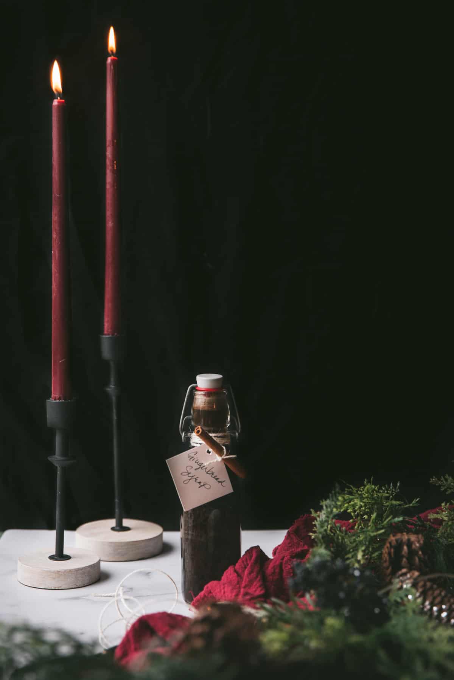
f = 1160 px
Which one is closer up, the black metal candlestick holder at pixel column 102, row 529 or the glass bottle at pixel column 223, row 512? Tell me briefly.
Answer:
The glass bottle sits closer.
In this picture, how far from the camera is the coiled white string at pixel column 122, row 600 in inches? Tell me briefly.
Answer:
36.0 inches, roughly.
Please report the distance between the lens and pixel column 338, row 185. [inches] Tell me briefly.
Answer:
Close to 47.8 inches.
The red cloth napkin at pixel column 229, row 587 vs the pine cone at pixel column 223, row 632, which is nearer the lens? Tell me briefly.
Answer:
Should be the pine cone.
Could you estimate how far the red taper candle at pixel column 60, row 249 is from the camera in inches? Tell me briefly.
Answer:
39.3 inches, roughly.
For this image, determine the depth of pixel column 220, row 121. [inches] Tell me briefly.
Answer:
That's 47.7 inches.
